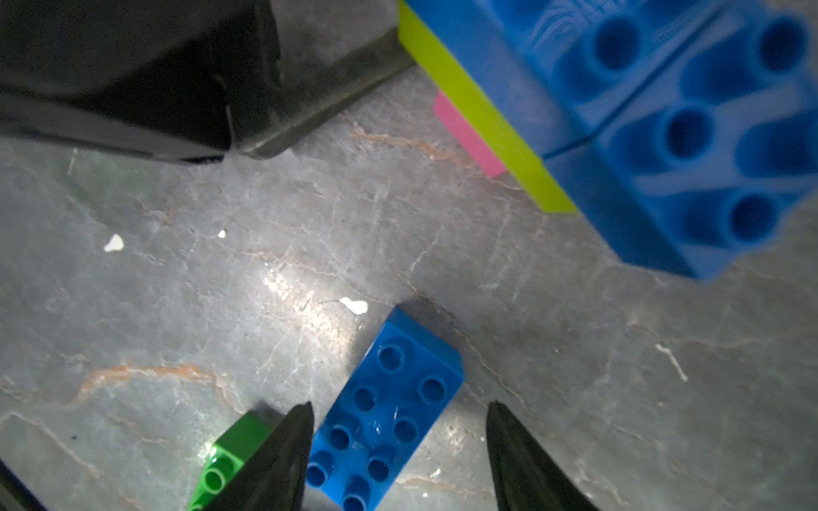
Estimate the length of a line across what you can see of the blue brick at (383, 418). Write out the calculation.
True span ≈ 3.0 cm
Edges: (342, 389), (419, 443)
Span in pixels = √((419 − 342)² + (443 − 389)²) = 94 px
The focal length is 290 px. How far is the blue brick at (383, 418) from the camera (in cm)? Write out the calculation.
Depth = focal length × true span / span in pixels = 290 × 3.0 / 94 = 9.3 cm
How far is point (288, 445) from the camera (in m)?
0.073
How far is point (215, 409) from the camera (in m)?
0.130
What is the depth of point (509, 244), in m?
0.106
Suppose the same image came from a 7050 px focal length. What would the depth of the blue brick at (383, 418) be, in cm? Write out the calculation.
Depth = focal length × true span / span in pixels = 7050 × 3.0 / 94 = 225.0 cm
